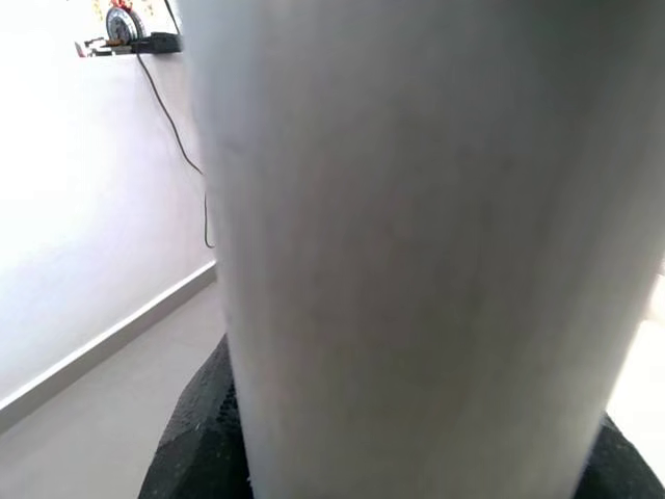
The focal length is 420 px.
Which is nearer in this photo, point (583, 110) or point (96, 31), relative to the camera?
point (583, 110)

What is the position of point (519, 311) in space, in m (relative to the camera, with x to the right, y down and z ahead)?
(0.026, 0.009, 0.060)

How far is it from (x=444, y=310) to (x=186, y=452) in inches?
1.66

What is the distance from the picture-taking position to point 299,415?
0.216 ft

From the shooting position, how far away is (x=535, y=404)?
0.208ft

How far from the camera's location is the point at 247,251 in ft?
0.210

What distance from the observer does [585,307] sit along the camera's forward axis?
0.061 metres

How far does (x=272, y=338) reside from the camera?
6.5cm

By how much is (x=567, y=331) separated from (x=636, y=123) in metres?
0.030

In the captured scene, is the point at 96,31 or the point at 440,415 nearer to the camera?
the point at 440,415

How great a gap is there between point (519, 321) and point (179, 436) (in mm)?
53

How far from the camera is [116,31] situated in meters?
1.007

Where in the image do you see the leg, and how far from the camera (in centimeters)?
(416, 238), 5.9 centimeters

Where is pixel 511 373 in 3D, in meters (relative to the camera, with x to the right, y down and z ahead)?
(0.026, 0.018, 0.062)

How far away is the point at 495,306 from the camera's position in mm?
60

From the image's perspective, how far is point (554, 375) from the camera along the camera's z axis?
6.3 centimetres
